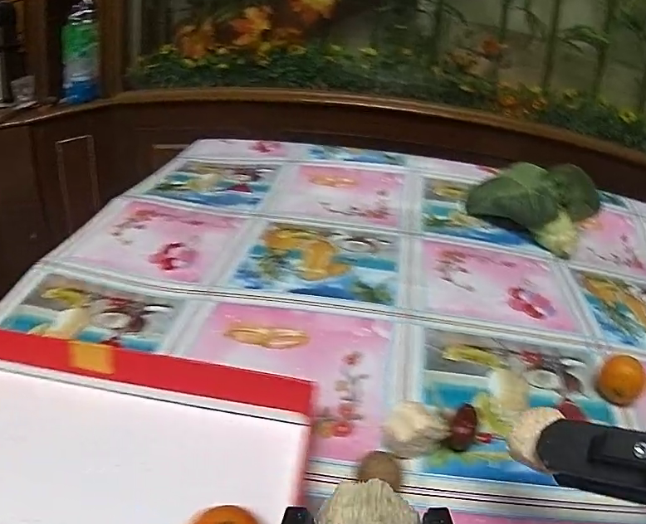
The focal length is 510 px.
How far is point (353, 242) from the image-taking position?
1.495 ft

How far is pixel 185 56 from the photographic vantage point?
1352mm

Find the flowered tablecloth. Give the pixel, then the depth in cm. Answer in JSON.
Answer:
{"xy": [340, 259], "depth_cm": 42.5}

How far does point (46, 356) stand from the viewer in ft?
0.836

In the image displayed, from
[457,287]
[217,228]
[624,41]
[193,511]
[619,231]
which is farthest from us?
[624,41]

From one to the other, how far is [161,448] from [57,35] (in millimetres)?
1518

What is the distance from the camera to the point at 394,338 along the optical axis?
32.6cm

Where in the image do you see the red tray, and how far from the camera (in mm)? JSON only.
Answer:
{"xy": [107, 366], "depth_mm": 253}

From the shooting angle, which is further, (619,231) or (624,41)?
(624,41)

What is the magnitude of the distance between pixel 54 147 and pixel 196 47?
479 millimetres

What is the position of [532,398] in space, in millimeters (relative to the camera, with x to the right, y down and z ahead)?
(126, 79, 282)

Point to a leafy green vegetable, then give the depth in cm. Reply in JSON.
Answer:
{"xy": [535, 201], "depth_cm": 47.9}

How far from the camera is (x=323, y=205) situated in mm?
529

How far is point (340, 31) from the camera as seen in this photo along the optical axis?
129.1cm

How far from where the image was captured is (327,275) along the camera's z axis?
0.398 m

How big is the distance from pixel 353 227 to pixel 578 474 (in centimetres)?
36.5

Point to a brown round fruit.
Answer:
(379,469)

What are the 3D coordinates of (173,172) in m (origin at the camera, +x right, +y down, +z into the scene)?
(-0.174, -0.111, 0.584)

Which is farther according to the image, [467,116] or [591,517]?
[467,116]

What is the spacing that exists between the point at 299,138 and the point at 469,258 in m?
0.959

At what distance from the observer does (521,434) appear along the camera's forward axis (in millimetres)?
166
